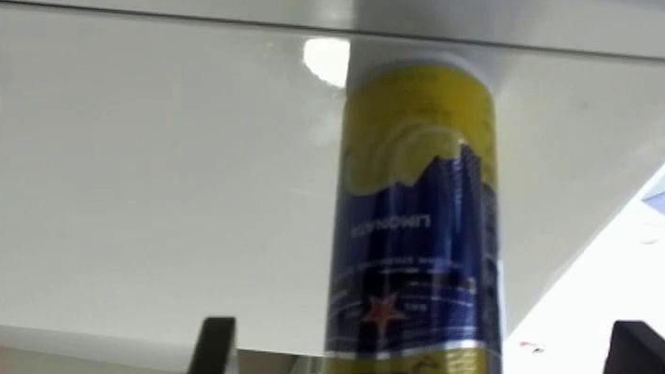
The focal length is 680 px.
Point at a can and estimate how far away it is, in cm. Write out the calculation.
Position in the image: (416, 258)
Edges: (330, 275), (500, 279)
Size in pixels = sqrt((500 - 330)^2 + (279 - 275)^2) = 170 px
Physical size ≈ 5.5 cm
Depth = focal length * physical size / size in pixels = 680 * 5.5 / 170 = 22.0 cm
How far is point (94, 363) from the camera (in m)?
2.351
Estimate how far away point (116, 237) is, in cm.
39.3
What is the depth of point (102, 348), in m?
2.303
